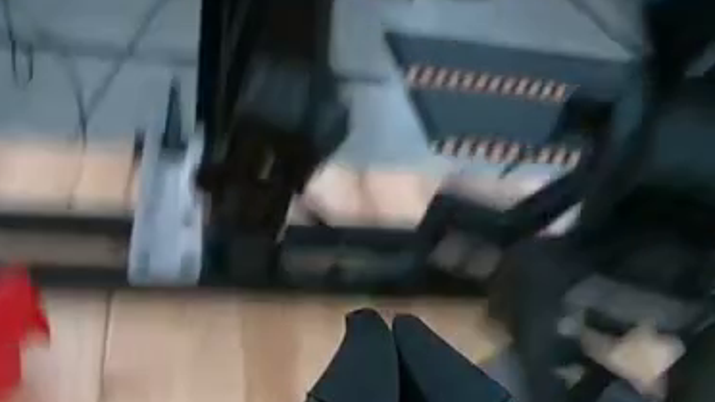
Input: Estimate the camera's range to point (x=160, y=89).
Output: 2063 millimetres
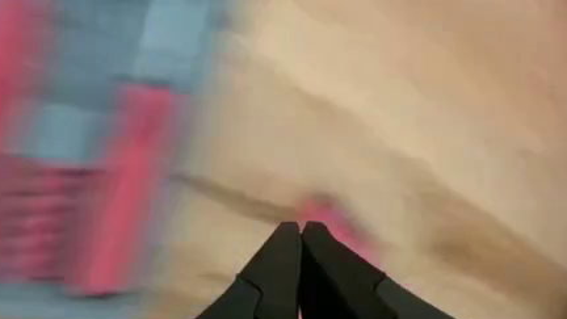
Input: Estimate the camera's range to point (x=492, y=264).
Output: 276 millimetres
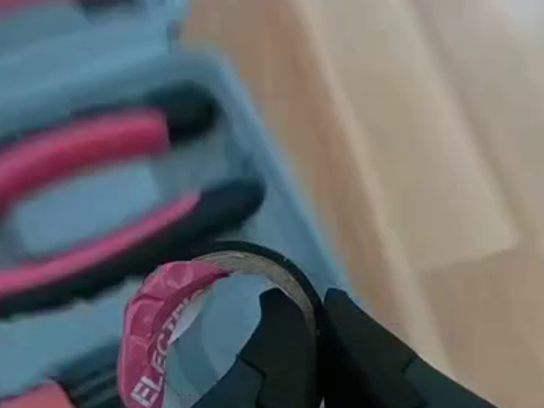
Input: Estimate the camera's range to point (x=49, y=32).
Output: 158 millimetres
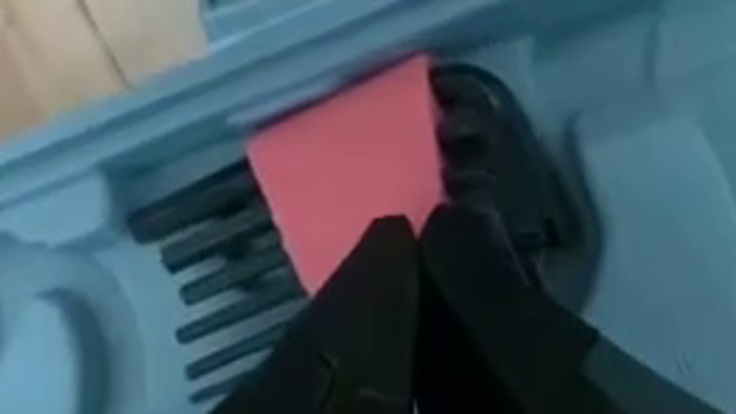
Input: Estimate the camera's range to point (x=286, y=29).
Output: 116 millimetres
